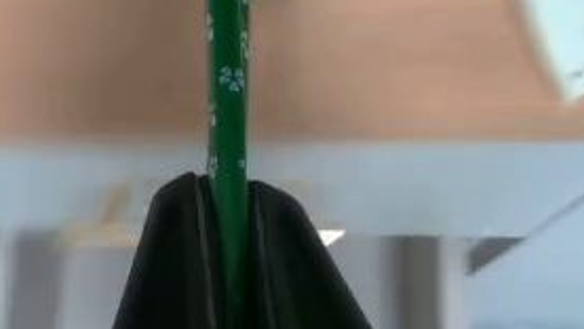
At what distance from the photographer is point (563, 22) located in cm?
26.7

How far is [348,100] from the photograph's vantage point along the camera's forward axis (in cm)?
26.2

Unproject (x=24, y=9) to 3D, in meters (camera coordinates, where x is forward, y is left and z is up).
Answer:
(0.271, 0.108, 0.063)

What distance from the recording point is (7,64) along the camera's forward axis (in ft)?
0.859

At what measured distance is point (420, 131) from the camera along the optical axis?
0.258 m

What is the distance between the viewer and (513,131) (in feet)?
0.854

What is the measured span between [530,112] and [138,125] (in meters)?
0.139

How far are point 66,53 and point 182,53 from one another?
0.151 feet

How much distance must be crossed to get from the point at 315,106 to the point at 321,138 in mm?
12

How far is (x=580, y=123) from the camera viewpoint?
0.856 feet

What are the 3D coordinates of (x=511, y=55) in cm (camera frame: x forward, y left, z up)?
(27.0, -7.7, 3.8)

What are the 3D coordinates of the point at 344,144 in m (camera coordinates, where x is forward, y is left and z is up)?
(0.261, -0.018, 0.007)

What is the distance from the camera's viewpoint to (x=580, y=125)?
0.856 feet

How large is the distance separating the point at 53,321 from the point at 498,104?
1.501 feet

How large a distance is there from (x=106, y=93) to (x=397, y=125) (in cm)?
10.8

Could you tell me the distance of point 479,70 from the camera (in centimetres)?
26.8

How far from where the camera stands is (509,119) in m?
0.261
